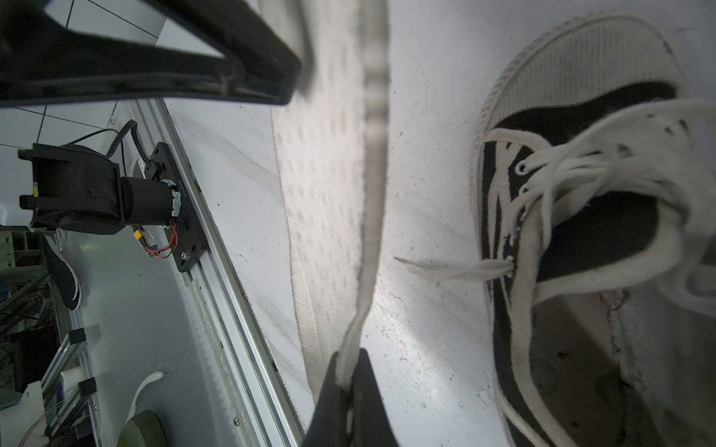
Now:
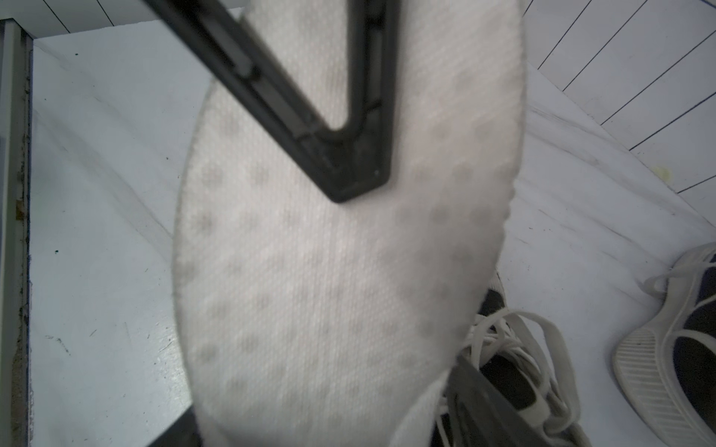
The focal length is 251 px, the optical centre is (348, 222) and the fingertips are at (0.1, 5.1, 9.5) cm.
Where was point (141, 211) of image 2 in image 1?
[244, 159]
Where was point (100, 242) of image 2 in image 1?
[233, 190]
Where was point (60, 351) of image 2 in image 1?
[243, 261]
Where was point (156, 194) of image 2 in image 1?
[246, 141]
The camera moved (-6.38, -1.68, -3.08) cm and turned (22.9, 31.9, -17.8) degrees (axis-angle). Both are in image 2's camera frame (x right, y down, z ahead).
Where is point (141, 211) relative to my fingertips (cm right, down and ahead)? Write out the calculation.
Same point in image 1: (244, 159)
Lens distortion: small
With the camera's turn undone = (244, 159) rotated by (-22.9, -31.9, 17.8) degrees = (43, 186)
Disparity in x = 43 - 141 = -98 px
Pixels from centre = 43 - 348 = -305 px
Depth = (focal length × move right - pixels from centre × move ahead) / disparity = (251 × (-6.38) - (-305) × (-3.08)) / (-98) = (-1601.38 - 939.4) / (-98) = -2540.78 / (-98) = 25.9 cm
Right of the camera = (x - centre x) × depth / focal length = (141 - 348) × 25.9 / 251 = -21.4 cm
Down from the camera = (y - centre y) × depth / focal length = (211 - 222) × 25.9 / 251 = -1.1 cm
Offset = (right, down, depth) - fingertips = (-21.4, -1.1, 25.9) - (0.1, 5.1, 9.5) = (-21.5, -6.2, 16.4) cm
Would closing now pinch that exact spot? no
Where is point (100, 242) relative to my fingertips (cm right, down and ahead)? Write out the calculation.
Same point in image 1: (233, 190)
Lens distortion: small
With the camera's turn undone = (233, 190) rotated by (-22.9, -31.9, 17.8) degrees = (-16, 218)
Disparity in x = -16 - 100 = -116 px
Pixels from centre = -16 - 348 = -364 px
Depth = (focal length × move right - pixels from centre × move ahead) / disparity = (251 × (-6.38) - (-364) × (-3.08)) / (-116) = (-1601.38 - 1121.12) / (-116) = -2722.5 / (-116) = 23.5 cm
Right of the camera ≈ -23.2 cm
Down from the camera ≈ 1.7 cm
Offset = (right, down, depth) - fingertips = (-23.2, 1.7, 23.5) - (0.1, 5.1, 9.5) = (-23.3, -3.4, 14.0) cm
Would closing now pinch that exact spot? no
